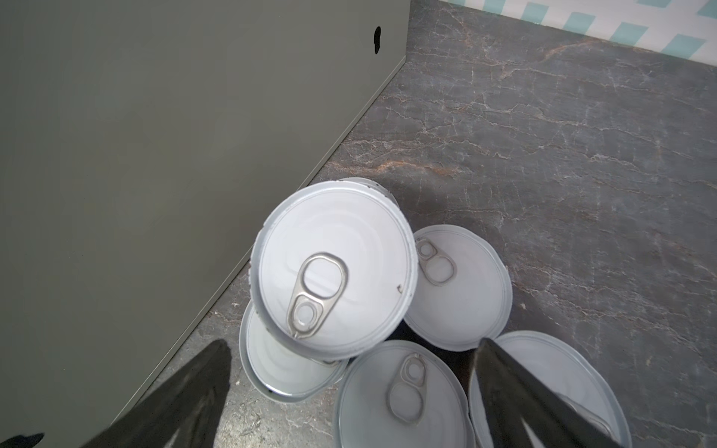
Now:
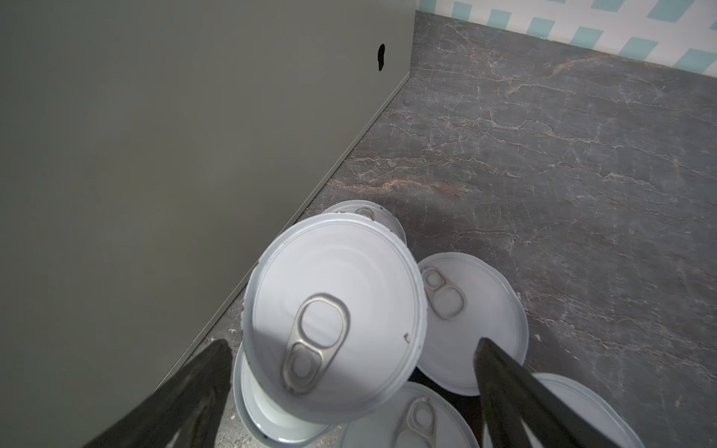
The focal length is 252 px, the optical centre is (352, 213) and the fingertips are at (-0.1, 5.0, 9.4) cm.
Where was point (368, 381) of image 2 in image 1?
[365, 325]
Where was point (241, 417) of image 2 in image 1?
[248, 376]
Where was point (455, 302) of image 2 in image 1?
[445, 270]
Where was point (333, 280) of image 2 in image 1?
[332, 241]
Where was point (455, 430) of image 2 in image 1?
[444, 382]
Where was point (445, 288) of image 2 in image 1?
[437, 257]
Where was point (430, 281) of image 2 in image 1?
[422, 251]
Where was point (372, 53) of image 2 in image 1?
[368, 36]
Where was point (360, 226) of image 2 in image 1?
[357, 193]
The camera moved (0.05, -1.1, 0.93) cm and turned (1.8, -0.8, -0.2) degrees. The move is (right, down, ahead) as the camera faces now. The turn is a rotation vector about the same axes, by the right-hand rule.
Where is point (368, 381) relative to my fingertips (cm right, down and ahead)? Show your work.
In image 1: (365, 325)
Lens distortion: small
With the camera's turn undone = (365, 325) rotated by (-1.8, 0.8, 0.2) degrees = (368, 335)
Parallax in y = 335 - 381 = -46 px
Pixels from centre = 335 - 213 = 122 px
Depth = (focal length * move down - pixels from centre * move ahead) / parallax = (252 * (-1.1) - 122 * 0.93) / (-46) = (-277.2 - 113.46) / (-46) = -390.66 / (-46) = 8.5 cm
Right of the camera ~ 0.6 cm
Down from the camera ~ 5.3 cm
From the fingertips = (right, down, depth) - fingertips = (0.6, 5.3, 8.5) - (-0.1, 5.0, 9.4) = (0.7, 0.3, -0.9) cm
Between the fingers? yes
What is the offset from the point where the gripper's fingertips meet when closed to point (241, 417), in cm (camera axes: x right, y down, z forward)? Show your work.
In image 1: (248, 376)
Lens distortion: small
With the camera's turn undone = (248, 376) rotated by (-1.8, 0.8, 0.2) degrees = (249, 386)
Parallax in y = 386 - 417 = -31 px
Pixels from centre = 386 - 213 = 173 px
Depth = (focal length * move down - pixels from centre * move ahead) / parallax = (252 * (-1.1) - 173 * 0.93) / (-31) = (-277.2 - 160.89) / (-31) = -438.09 / (-31) = 14.1 cm
Right of the camera ~ -6.2 cm
Down from the camera ~ 10.7 cm
From the fingertips = (right, down, depth) - fingertips = (-6.2, 10.7, 14.1) - (-0.1, 5.0, 9.4) = (-6.1, 5.7, 4.7) cm
Between the fingers? no
